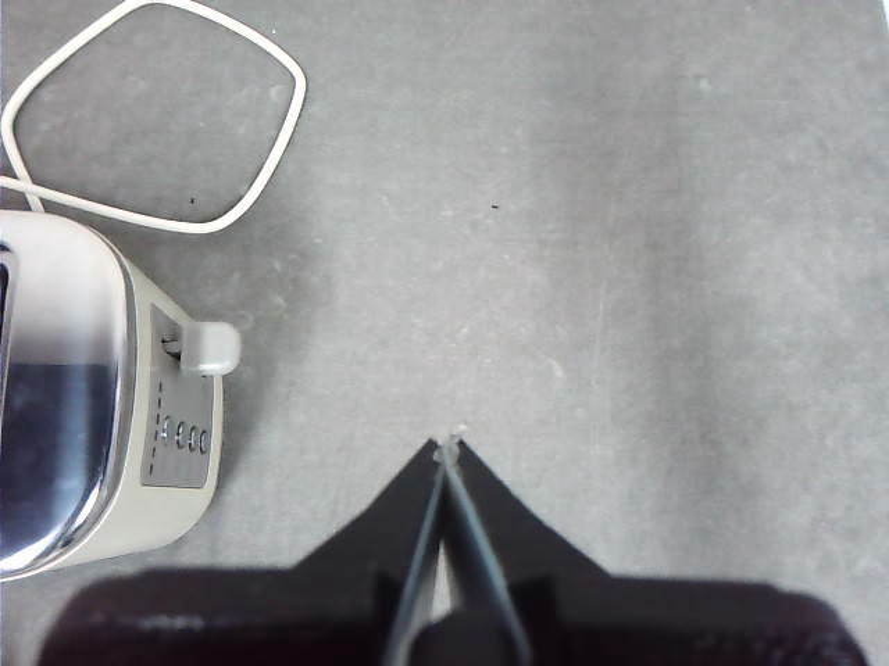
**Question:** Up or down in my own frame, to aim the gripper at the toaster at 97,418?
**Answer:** down

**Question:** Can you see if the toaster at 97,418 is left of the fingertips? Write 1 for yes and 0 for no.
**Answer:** 1

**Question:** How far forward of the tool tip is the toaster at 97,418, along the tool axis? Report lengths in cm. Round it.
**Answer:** 10

